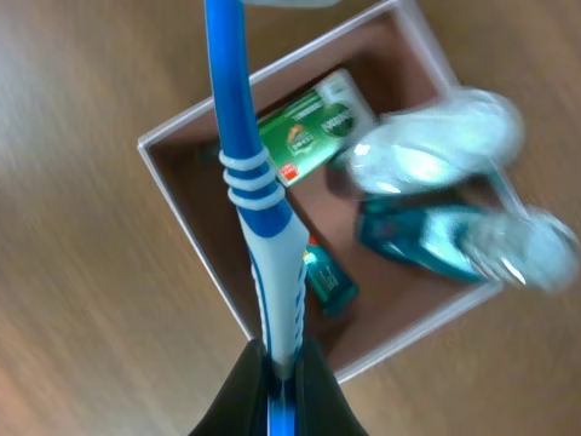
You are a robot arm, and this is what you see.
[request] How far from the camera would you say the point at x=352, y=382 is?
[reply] ~33.9cm
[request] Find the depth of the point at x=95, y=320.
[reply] ~32.2cm
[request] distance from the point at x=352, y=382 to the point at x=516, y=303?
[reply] ~15.8cm
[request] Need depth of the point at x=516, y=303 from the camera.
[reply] ~35.0cm
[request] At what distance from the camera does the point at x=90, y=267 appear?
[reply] ~32.1cm
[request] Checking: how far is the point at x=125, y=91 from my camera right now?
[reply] ~32.3cm
